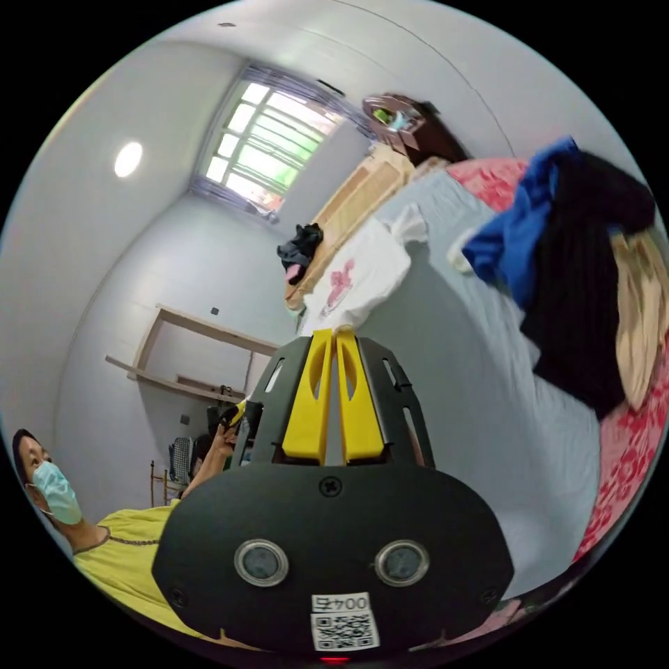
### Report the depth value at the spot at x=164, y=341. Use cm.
The spot at x=164, y=341 sits about 343.9 cm away.

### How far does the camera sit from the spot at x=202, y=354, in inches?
Looks like 154.8 in.

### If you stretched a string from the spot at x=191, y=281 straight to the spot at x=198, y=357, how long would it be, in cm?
About 185.2 cm, straight-line.

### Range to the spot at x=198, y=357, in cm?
I'd say 389.1 cm.

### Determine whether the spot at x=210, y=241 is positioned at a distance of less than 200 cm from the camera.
no

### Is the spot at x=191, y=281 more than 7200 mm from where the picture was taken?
no

